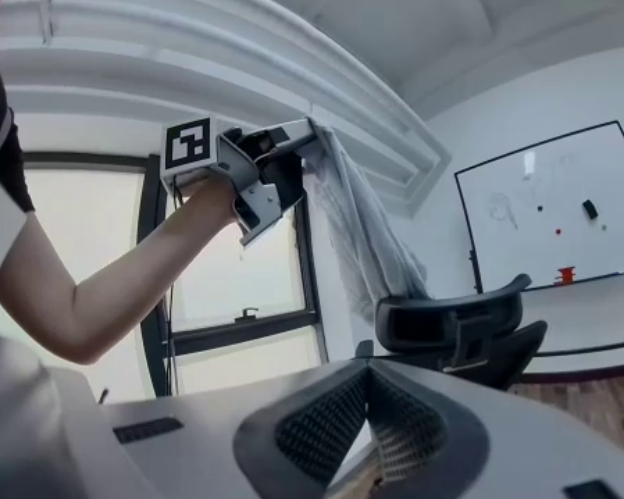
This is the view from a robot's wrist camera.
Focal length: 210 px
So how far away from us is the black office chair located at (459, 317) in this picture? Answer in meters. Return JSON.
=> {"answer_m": 0.266}
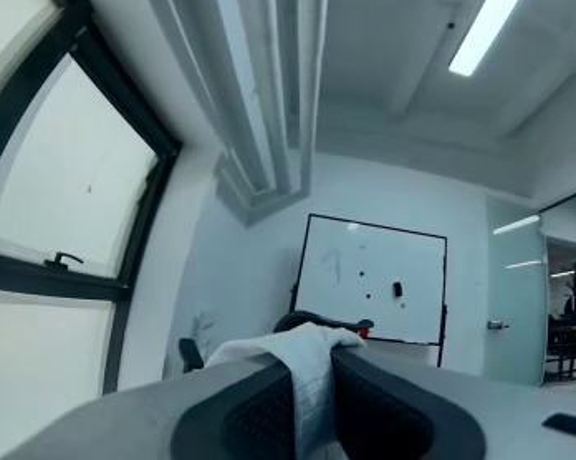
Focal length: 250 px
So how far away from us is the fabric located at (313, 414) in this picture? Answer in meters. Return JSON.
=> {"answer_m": 0.086}
